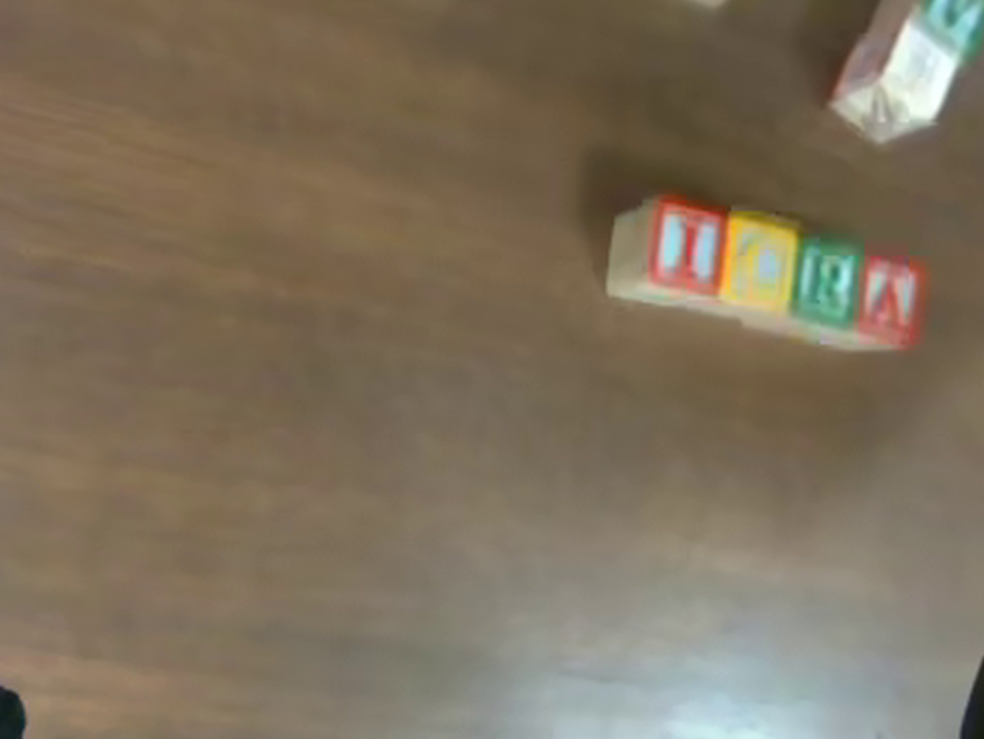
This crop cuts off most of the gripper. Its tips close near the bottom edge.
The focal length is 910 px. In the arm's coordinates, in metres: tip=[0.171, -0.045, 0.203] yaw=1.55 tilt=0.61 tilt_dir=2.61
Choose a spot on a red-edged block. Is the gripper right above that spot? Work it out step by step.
Red-edged block: at (690, 223)
Spot straight below the gripper: (250, 544)
Gap right in the image ≈ 0.146 m
Gap up in the image ≈ 0.113 m
Image right, in the arm's axes = (cos(yaw), sin(yaw)) = (cos(1.55), sin(1.55)) = (0.021, 1.000)
Image up, in the arm's axes = (-sin(yaw), cos(yaw)) = (-1.000, 0.021)
Move = gap right × image right + gap up × image up = 0.146 × (0.021, 1.000) + 0.113 × (-1.000, 0.021) = (-0.110, 0.148) m
Goal = tip + move = (0.171, -0.045) + (-0.110, 0.148) = (0.061, 0.103) m
Length of the move = √((-0.110)² + 0.148²) = 0.184 m
Lined up (within 0.02 m)? 0.184 ≥ 0.02, so no
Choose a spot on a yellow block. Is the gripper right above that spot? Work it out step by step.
Yellow block: at (763, 234)
Spot straight below the gripper: (250, 544)
Gap right in the image ≈ 0.176 m
Gap up in the image ≈ 0.112 m
Image right, in the arm's axes = (cos(yaw), sin(yaw)) = (cos(1.55), sin(1.55)) = (0.021, 1.000)
Image up, in the arm's axes = (-sin(yaw), cos(yaw)) = (-1.000, 0.021)
Move = gap right × image right + gap up × image up = 0.176 × (0.021, 1.000) + 0.112 × (-1.000, 0.021) = (-0.108, 0.178) m
Goal = tip + move = (0.171, -0.045) + (-0.108, 0.178) = (0.063, 0.133) m
Length of the move = √((-0.108)² + 0.178²) = 0.208 m
Lined up (within 0.02 m)? 0.208 ≥ 0.02, so no
